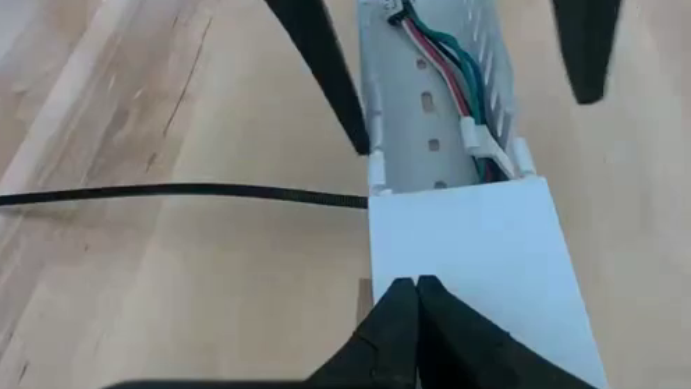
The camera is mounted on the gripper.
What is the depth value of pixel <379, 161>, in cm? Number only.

12.5

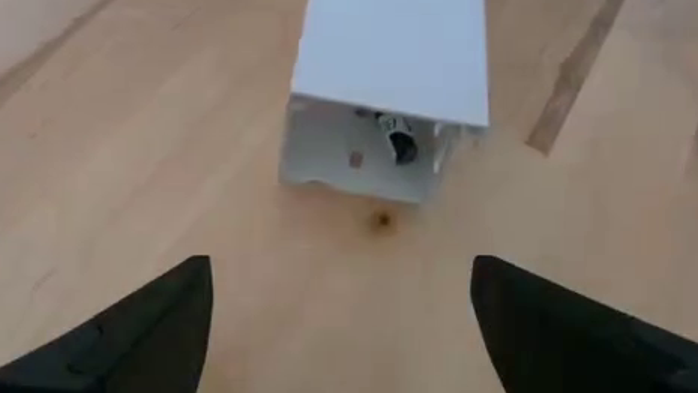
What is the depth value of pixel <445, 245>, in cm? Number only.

16.8

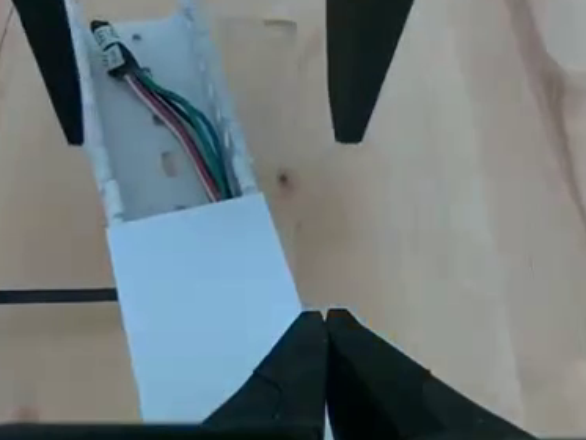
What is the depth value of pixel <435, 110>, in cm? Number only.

26.5

